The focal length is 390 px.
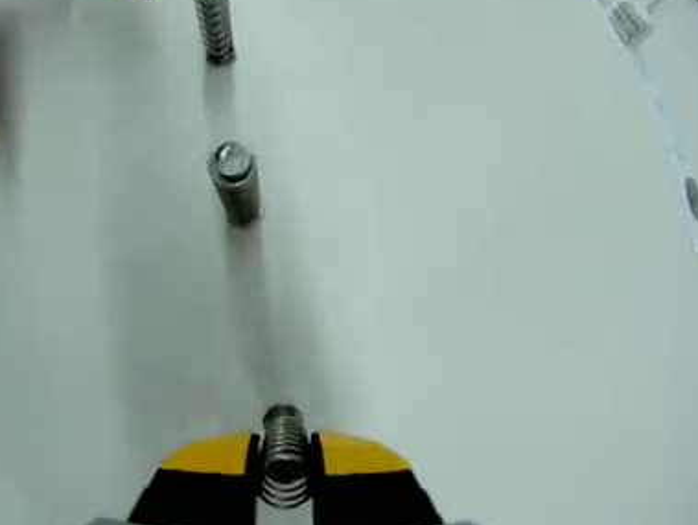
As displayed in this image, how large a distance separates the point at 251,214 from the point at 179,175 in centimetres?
4.2

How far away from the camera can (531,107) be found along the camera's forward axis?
0.21 meters

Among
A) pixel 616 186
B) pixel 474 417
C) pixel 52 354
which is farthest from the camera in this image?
pixel 616 186

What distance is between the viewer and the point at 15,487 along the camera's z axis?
0.12 meters

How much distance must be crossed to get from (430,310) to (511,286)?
48mm

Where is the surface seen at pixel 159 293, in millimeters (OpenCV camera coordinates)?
(-81, 14, 153)

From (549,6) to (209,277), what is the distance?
0.33 meters

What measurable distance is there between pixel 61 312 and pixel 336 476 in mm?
145

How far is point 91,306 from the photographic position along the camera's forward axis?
14.5cm

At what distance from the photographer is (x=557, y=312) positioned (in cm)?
19.0

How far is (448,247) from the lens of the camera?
182mm

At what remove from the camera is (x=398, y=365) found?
16.9 cm

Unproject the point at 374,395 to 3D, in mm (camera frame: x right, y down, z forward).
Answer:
(13, 58, 164)

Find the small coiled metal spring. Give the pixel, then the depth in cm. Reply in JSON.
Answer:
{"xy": [280, 468], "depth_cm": 9.6}

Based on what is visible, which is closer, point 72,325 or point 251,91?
point 72,325

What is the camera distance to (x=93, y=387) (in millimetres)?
139

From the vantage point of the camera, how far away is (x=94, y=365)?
0.14 m

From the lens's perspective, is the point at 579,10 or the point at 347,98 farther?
the point at 579,10
